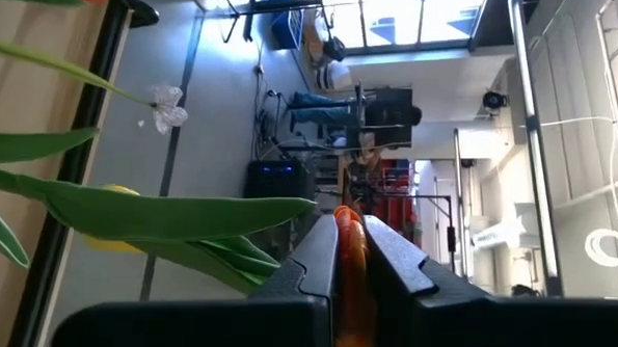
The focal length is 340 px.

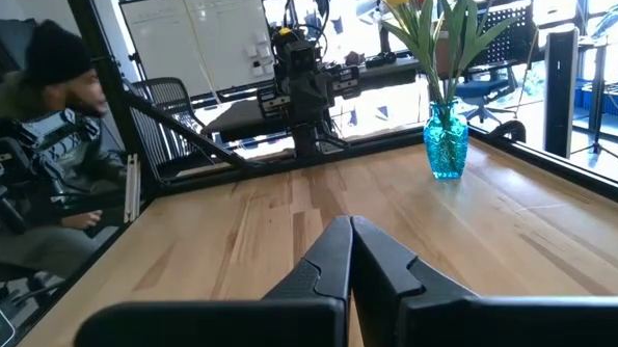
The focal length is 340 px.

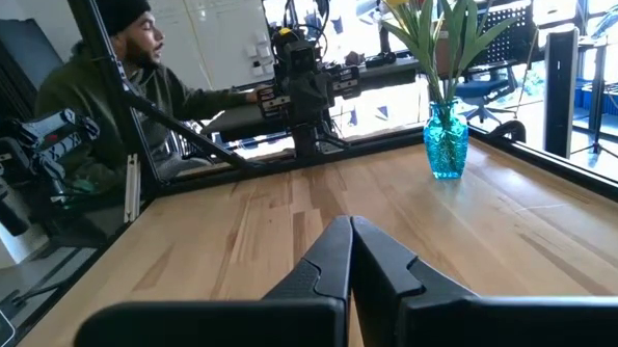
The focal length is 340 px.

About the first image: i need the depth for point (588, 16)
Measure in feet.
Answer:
10.2 feet
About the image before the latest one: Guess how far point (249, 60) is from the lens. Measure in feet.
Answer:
10.4 feet
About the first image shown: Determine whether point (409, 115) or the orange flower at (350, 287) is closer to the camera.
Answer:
the orange flower at (350, 287)
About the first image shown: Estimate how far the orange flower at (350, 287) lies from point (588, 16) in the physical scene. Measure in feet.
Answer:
14.2 feet
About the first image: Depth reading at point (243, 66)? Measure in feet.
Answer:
10.0 feet
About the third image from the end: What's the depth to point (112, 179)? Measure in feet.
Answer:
5.4 feet
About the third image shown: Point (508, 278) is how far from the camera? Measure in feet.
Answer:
1.1 feet
